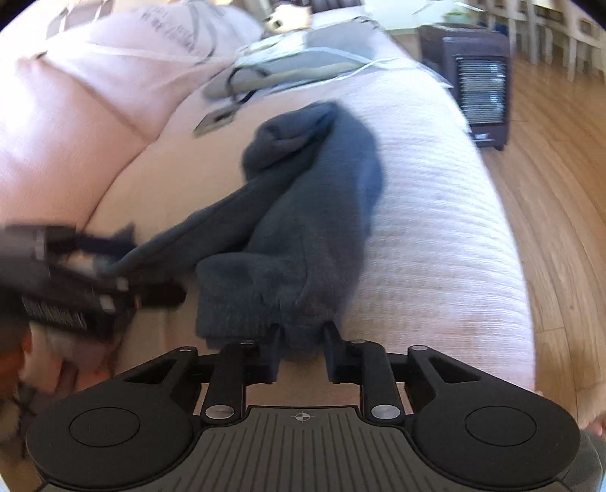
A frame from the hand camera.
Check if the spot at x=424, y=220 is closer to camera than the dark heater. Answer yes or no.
Yes.
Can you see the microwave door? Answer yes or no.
No.
